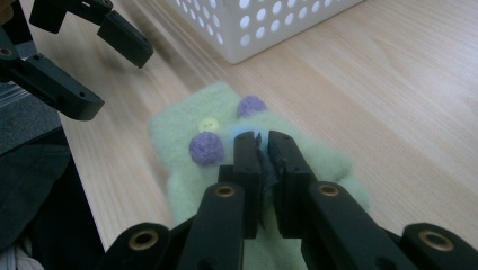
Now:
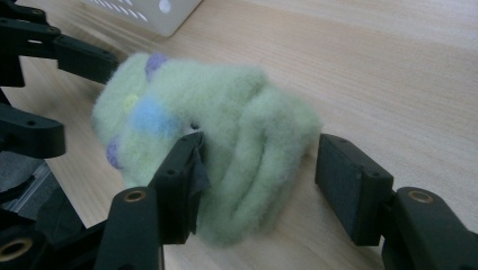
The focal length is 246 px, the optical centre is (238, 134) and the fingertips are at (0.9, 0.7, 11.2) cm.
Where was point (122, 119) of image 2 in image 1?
[191, 135]
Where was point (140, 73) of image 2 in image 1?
[223, 102]
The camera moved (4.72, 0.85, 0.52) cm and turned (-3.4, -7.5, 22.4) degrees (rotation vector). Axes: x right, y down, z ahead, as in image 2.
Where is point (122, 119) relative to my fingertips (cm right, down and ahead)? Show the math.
Match in image 1: (191, 135)
Lens distortion: small
Corrected for the turn = (191, 135) rotated by (3.4, 7.5, -22.4) degrees = (224, 132)
Disparity in x = 224 − 122 = 102 px
Pixels from centre = 224 − 238 = -14 px
Depth = (focal length × move right − pixels from centre × move ahead) / disparity = (246 × 4.72 − (-14) × 0.52) / 102 = (1161.12 − (-7.28)) / 102 = 1168.4 / 102 = 11.5 cm
Right of the camera = (x − centre x) × depth / focal length = (122 − 238) × 11.5 / 246 = -5.4 cm
Down from the camera = (y − centre y) × depth / focal length = (119 − 134) × 11.5 / 246 = -0.7 cm
Offset = (right, down, depth) − fingertips = (-5.4, -0.7, 11.5) − (0.9, 0.7, 11.2) = (-6.3, -1.4, 0.3) cm
Would closing now pinch that exact spot? no
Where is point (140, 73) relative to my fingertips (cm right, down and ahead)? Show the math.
Match in image 1: (223, 102)
Lens distortion: small
Corrected for the turn = (223, 102) rotated by (3.4, 7.5, -22.4) degrees = (240, 89)
Disparity in x = 240 − 140 = 100 px
Pixels from centre = 240 − 238 = 2 px
Depth = (focal length × move right − pixels from centre × move ahead) / disparity = (246 × 4.72 − 2 × 0.52) / 100 = (1161.12 − 1.04) / 100 = 1160.08 / 100 = 11.6 cm
Right of the camera = (x − centre x) × depth / focal length = (140 − 238) × 11.6 / 246 = -4.6 cm
Down from the camera = (y − centre y) × depth / focal length = (73 − 134) × 11.6 / 246 = -2.9 cm
Offset = (right, down, depth) − fingertips = (-4.6, -2.9, 11.6) − (0.9, 0.7, 11.2) = (-5.5, -3.6, 0.4) cm
Would closing now pinch that exact spot? no
